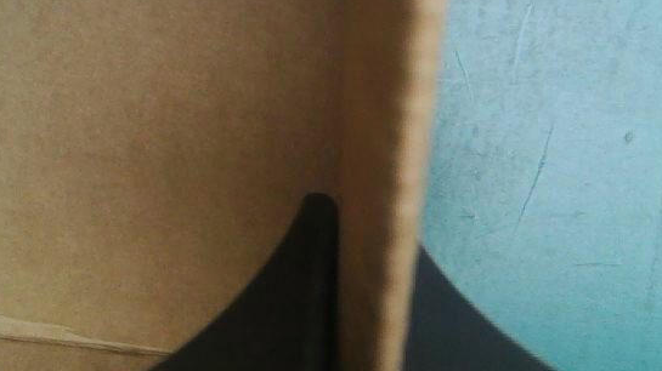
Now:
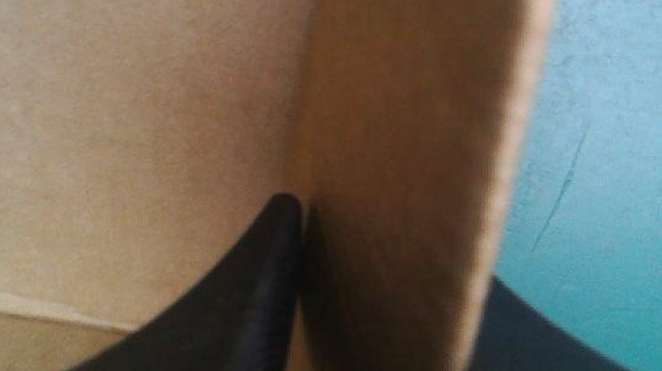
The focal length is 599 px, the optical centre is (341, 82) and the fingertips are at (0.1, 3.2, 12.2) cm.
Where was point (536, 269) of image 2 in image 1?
[522, 233]
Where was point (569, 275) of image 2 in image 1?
[547, 238]
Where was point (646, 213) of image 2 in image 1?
[602, 187]
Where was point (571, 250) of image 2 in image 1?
[548, 217]
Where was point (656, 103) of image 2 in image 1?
[602, 103]
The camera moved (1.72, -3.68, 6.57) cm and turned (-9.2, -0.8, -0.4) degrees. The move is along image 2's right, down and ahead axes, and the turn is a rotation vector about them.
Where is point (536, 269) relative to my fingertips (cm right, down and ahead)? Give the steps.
Match in image 1: (522, 233)
Lens distortion: small
Without the rotation = (522, 233) rotated by (9.2, 0.8, 0.4) degrees = (525, 136)
Shift in y = 136 − 269 = -133 px
Pixels from centre = 136 − 82 = 54 px
Depth = (focal length × move down − pixels from centre × move ahead) ÷ shift = (599 × (-3.68) − 54 × 6.57) ÷ (-133) = (-2204.32 − 354.78) ÷ (-133) = -2559.1 ÷ (-133) = 19.2 cm
Right of the camera = (x − centre x) × depth ÷ focal length = (536 − 341) × 19.2 ÷ 599 = 6.3 cm
Down from the camera = (y − centre y) × depth ÷ focal length = (269 − 82) × 19.2 ÷ 599 = 6.0 cm
From the fingertips = (right, down, depth) − fingertips = (6.3, 6.0, 19.2) − (0.1, 3.2, 12.2) = (6.2, 2.8, 7.0) cm
Between the fingers? no
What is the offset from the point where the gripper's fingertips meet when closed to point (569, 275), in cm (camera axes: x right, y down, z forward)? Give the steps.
Match in image 1: (547, 238)
Lens distortion: small
Without the rotation = (547, 238) rotated by (9.2, 0.8, 0.4) degrees = (550, 141)
Shift in y = 141 − 275 = -134 px
Pixels from centre = 141 − 82 = 59 px
Depth = (focal length × move down − pixels from centre × move ahead) ÷ shift = (599 × (-3.68) − 59 × 6.57) ÷ (-134) = (-2204.32 − 387.63) ÷ (-134) = -2591.95 ÷ (-134) = 19.3 cm
Right of the camera = (x − centre x) × depth ÷ focal length = (569 − 341) × 19.3 ÷ 599 = 7.3 cm
Down from the camera = (y − centre y) × depth ÷ focal length = (275 − 82) × 19.3 ÷ 599 = 6.2 cm
From the fingertips = (right, down, depth) − fingertips = (7.3, 6.2, 19.3) − (0.1, 3.2, 12.2) = (7.2, 3.0, 7.1) cm
Between the fingers? no
